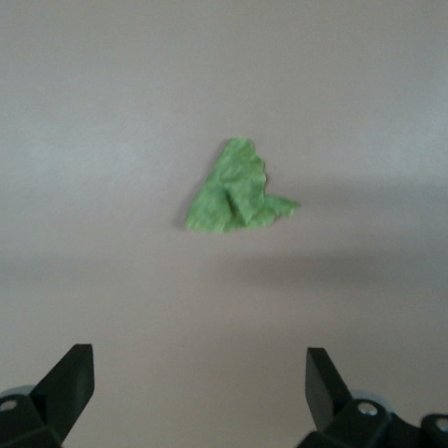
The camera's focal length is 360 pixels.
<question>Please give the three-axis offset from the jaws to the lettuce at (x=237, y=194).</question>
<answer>2.6 centimetres right, 7.8 centimetres up, 26.2 centimetres forward.</answer>
